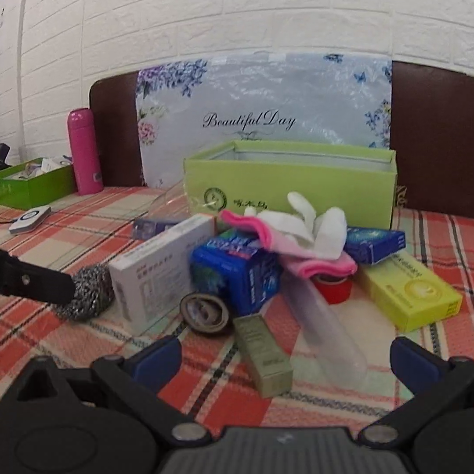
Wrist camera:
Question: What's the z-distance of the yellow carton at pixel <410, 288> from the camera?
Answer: 27.7 centimetres

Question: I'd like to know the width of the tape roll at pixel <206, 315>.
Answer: 3.1 centimetres

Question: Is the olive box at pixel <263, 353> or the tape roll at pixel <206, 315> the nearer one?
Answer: the olive box

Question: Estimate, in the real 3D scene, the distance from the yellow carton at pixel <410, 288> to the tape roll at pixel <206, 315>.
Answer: 17.7 centimetres

